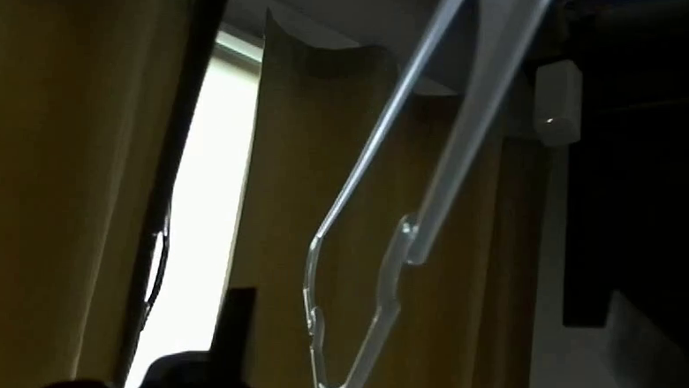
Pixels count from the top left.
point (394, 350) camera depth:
1.5 m
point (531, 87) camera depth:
1.9 m
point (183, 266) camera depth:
1.3 m
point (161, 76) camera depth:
1.3 m
